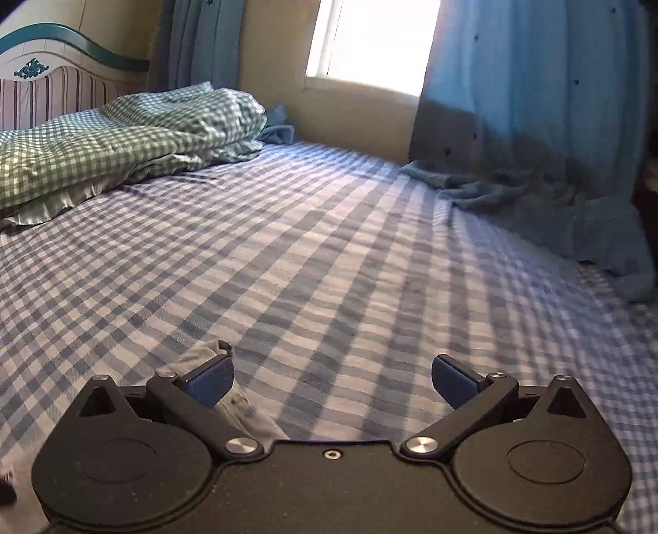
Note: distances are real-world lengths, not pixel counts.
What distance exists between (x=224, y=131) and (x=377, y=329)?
66.0cm

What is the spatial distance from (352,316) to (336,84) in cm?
107.9

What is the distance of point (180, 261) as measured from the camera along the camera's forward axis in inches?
13.60

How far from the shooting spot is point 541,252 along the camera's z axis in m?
0.614

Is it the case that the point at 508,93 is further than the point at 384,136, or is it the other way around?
the point at 384,136

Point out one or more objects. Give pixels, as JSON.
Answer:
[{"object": "striped headboard", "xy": [49, 90]}, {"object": "pants", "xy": [214, 353]}]

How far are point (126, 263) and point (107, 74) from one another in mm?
1290

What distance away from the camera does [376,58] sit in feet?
3.229

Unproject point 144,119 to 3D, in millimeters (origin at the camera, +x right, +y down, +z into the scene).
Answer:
(-513, -449, 636)

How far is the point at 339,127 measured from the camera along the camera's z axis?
3.650ft

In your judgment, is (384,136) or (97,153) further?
(384,136)

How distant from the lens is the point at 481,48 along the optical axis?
0.786 metres

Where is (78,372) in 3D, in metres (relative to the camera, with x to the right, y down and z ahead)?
(-0.214, 0.074, 0.184)

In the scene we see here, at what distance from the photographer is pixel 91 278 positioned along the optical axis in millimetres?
286

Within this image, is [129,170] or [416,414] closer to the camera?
[416,414]

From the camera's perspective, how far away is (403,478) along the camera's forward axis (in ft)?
0.156

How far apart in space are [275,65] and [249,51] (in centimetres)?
15.7

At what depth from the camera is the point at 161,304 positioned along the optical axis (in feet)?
0.904
